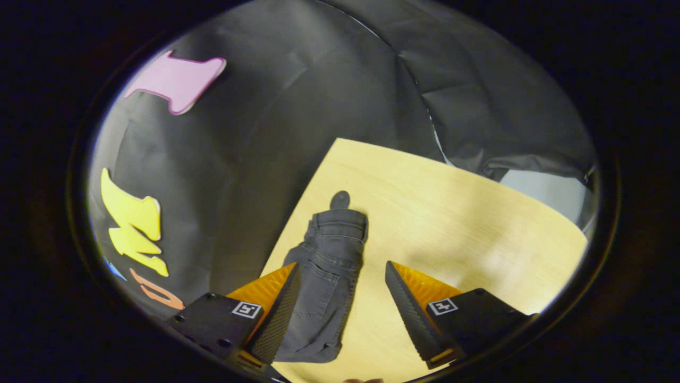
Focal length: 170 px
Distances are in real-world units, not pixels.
(1) What's the spatial distance between point (372, 322) and point (205, 254)? Reply in plain English.
Solution: Around 0.441 m.
(2) Is it more than 0.11 m from the camera to point (345, 259)?
Solution: yes
(3) i need the depth for point (308, 193)
Reply in plain English.
Solution: Point (308, 193) sits about 0.439 m away.
(4) Pick the farther one: point (370, 180) or point (316, 169). Reply in plain English.
Solution: Point (316, 169) is further.
